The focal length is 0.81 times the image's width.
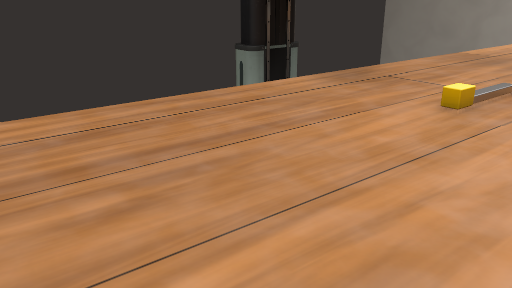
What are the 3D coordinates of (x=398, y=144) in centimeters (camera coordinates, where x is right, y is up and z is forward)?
(14.5, -0.1, 42.5)

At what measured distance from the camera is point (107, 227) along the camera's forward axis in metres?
0.273

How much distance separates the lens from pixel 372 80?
0.750 m

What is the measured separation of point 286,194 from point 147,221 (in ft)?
0.342

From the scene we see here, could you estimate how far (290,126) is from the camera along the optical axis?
0.485 metres

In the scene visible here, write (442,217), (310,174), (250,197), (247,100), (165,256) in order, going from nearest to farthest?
(165,256)
(442,217)
(250,197)
(310,174)
(247,100)

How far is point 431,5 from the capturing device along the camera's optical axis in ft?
13.721

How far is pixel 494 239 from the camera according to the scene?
25.8 centimetres

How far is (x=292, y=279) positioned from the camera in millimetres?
222

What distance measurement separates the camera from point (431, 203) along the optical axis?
0.303 m

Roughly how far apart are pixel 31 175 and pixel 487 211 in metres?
0.358

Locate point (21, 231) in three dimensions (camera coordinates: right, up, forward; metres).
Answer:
(-0.151, -0.056, 0.269)

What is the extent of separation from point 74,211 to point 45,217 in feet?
0.061

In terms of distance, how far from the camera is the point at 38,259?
24.0 cm

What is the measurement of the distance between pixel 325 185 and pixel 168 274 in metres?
0.153

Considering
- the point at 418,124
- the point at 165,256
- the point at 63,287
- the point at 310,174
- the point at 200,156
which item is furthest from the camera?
the point at 418,124

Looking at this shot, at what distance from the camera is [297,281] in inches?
8.69

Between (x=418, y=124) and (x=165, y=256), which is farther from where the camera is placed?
(x=418, y=124)

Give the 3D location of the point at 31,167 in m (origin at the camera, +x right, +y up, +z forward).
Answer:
(-0.199, -0.021, 0.370)

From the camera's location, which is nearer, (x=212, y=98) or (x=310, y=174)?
(x=310, y=174)

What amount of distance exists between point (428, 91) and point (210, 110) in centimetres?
35.3

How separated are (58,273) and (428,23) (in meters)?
4.616

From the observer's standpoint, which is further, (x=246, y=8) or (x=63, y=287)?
(x=246, y=8)
